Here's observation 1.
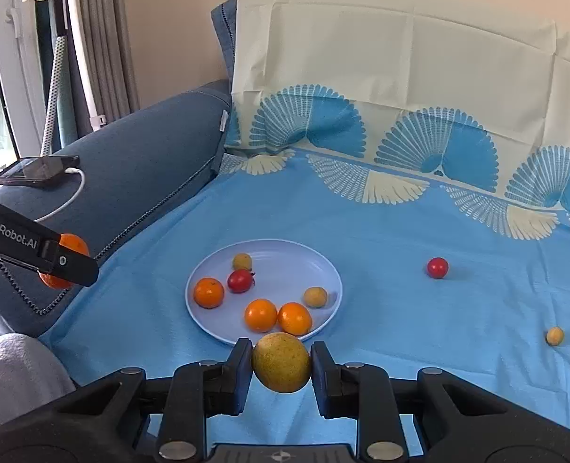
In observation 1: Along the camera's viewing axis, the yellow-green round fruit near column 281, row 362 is 118 mm out.
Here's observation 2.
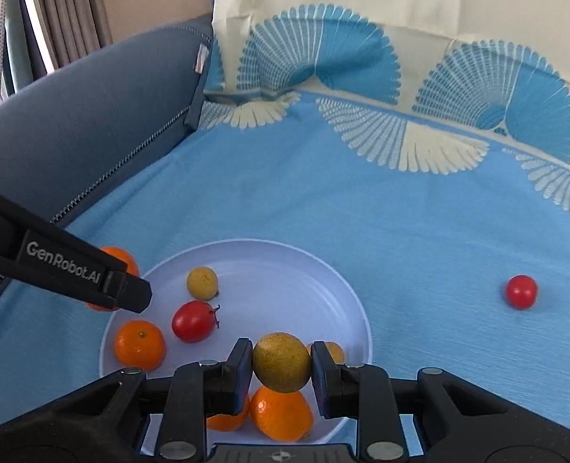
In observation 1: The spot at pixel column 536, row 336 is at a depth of 366 mm.
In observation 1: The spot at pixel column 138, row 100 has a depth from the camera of 1109 mm.
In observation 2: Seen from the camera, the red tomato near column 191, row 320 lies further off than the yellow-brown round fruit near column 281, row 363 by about 126 mm.
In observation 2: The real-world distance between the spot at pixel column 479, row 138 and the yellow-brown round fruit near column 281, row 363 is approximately 477 mm.
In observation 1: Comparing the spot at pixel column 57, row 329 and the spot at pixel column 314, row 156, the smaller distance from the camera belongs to the spot at pixel column 57, row 329.
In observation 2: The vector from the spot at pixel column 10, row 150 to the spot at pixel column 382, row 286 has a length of 389 mm.
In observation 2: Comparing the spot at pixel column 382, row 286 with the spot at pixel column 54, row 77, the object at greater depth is the spot at pixel column 54, row 77.
